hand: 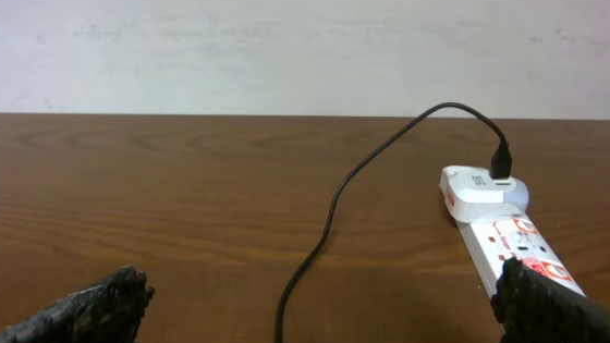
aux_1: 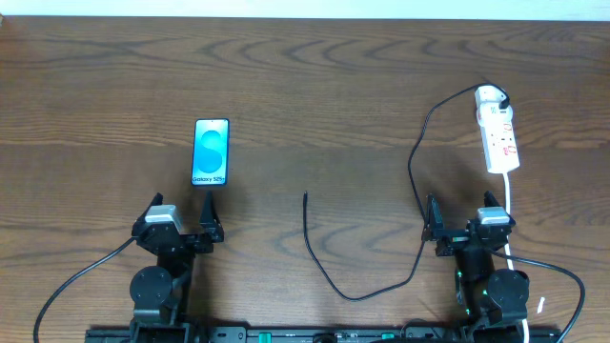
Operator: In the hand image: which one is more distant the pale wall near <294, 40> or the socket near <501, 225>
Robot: the pale wall
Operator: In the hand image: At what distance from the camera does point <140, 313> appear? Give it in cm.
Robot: about 9.3 centimetres
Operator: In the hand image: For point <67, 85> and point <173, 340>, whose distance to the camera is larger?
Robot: point <67, 85>
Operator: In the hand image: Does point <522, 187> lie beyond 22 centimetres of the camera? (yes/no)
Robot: yes
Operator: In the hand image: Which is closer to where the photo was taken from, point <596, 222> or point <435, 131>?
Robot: point <596, 222>
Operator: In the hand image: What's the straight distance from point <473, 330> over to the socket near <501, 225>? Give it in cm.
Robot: about 10.4 centimetres
